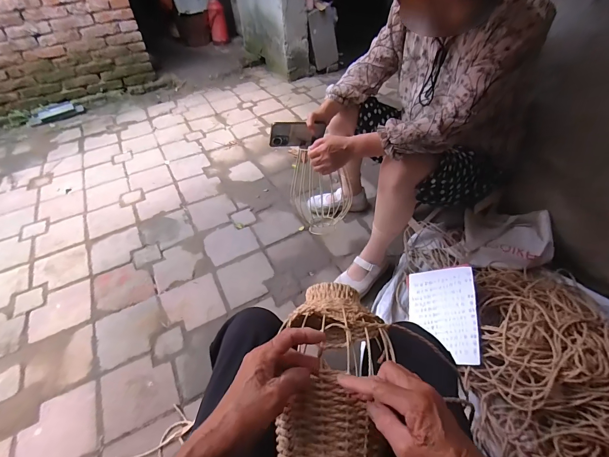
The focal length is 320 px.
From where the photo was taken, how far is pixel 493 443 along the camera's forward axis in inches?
28.64

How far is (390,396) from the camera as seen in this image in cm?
31.7

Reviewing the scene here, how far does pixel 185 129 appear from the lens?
2045mm

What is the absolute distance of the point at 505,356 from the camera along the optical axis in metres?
0.777

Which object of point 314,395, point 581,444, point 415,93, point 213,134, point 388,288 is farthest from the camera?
point 213,134

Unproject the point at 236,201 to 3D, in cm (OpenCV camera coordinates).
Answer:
(-31.5, -12.4, 148.2)

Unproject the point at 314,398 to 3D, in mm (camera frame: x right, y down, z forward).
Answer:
(11, 189, 356)

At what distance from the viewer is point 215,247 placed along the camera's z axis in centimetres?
129.2

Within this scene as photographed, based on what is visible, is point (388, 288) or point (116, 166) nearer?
point (388, 288)

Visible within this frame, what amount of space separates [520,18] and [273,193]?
108.0cm

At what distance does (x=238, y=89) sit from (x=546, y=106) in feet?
6.844

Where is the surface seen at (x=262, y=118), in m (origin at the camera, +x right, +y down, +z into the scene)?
(-0.265, -0.703, 2.036)

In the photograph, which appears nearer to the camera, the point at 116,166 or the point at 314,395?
the point at 314,395

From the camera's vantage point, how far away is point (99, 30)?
7.307 ft

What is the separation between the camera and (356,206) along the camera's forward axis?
1381mm

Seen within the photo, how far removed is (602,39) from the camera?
783 millimetres

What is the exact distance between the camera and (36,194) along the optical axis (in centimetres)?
161.9

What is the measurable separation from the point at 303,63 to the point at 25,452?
255.6 centimetres

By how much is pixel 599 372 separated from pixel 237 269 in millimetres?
1060

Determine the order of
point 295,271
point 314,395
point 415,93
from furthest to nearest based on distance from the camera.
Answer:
1. point 295,271
2. point 415,93
3. point 314,395

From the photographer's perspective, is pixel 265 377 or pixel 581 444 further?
pixel 581 444

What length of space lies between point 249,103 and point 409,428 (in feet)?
7.469

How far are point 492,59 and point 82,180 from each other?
183.4cm
